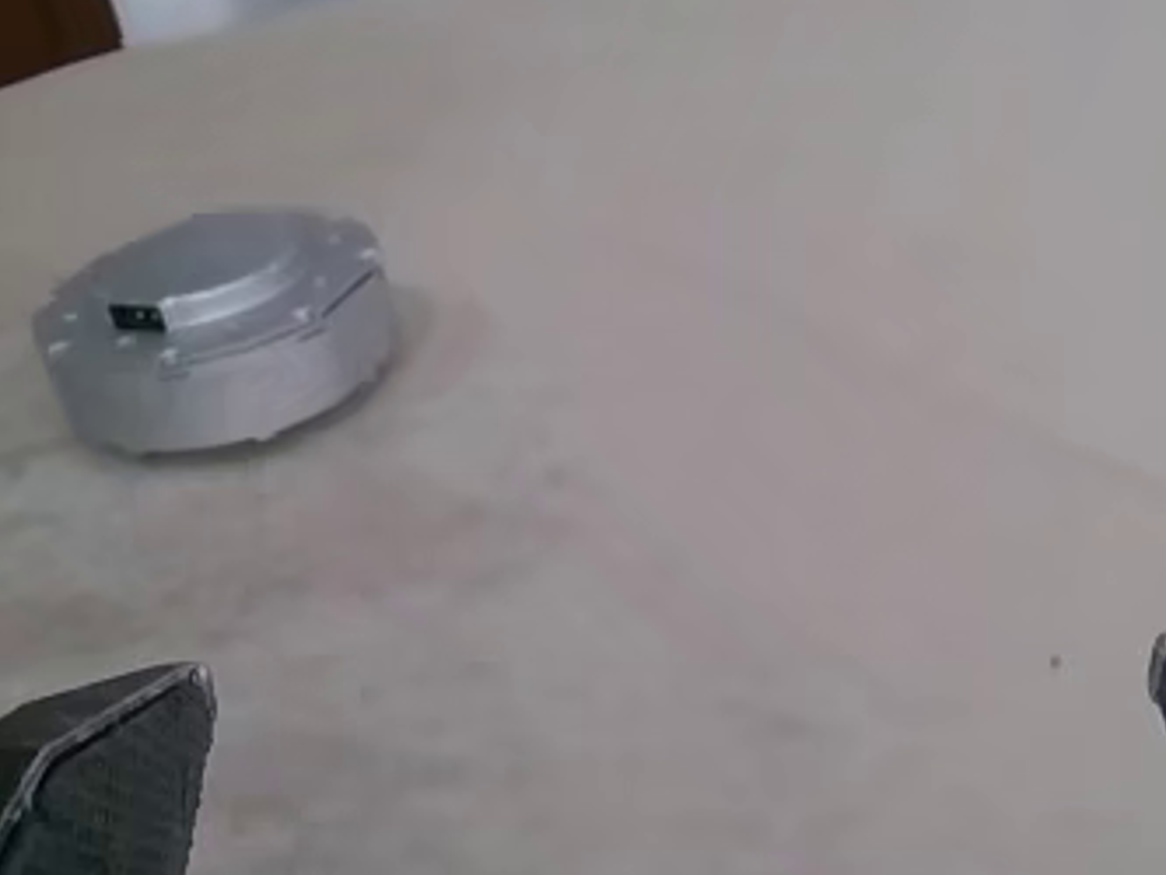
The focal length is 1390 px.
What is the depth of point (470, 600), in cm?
29.5
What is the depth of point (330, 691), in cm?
27.8
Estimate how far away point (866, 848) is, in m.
0.222
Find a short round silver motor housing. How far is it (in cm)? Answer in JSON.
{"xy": [215, 390], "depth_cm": 34.7}
